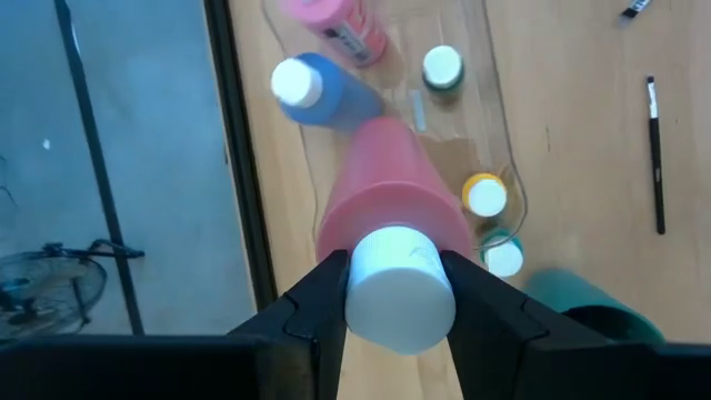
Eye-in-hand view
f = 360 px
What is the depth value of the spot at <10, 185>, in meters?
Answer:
approx. 1.69 meters
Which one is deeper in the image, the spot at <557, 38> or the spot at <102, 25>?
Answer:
the spot at <102, 25>
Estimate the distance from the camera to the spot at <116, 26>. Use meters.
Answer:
approx. 1.43 meters
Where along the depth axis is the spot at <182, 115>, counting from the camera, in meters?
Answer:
approx. 1.40 meters
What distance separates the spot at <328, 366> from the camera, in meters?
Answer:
approx. 0.07 meters
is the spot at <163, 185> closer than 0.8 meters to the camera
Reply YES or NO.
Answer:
NO
